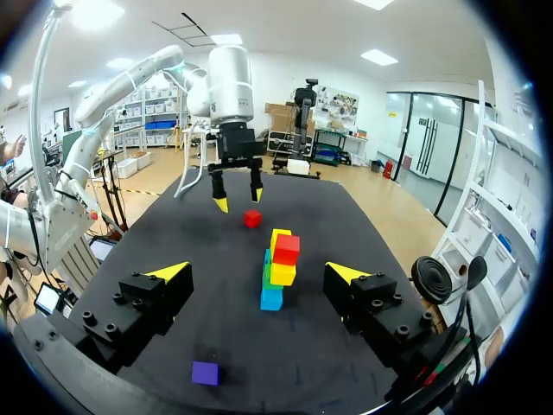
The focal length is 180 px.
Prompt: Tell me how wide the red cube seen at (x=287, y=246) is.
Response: 1.2 inches

